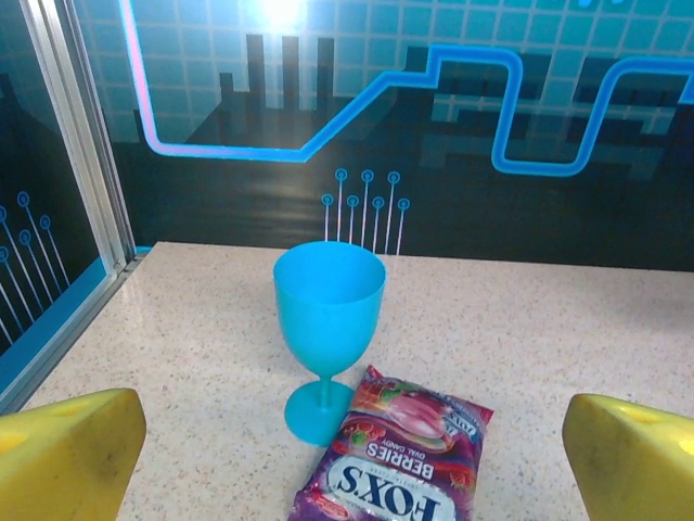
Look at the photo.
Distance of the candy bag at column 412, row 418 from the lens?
The distance from the camera to the candy bag at column 412, row 418 is 0.368 metres.
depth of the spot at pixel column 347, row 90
The picture puts the spot at pixel column 347, row 90 at a depth of 0.538 metres.
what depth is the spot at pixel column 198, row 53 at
In this image, the depth of the spot at pixel column 198, row 53 is roughly 0.522 metres.
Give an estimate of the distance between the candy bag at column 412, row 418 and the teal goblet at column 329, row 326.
The 3D distance between the candy bag at column 412, row 418 and the teal goblet at column 329, row 326 comes to 0.139 metres.
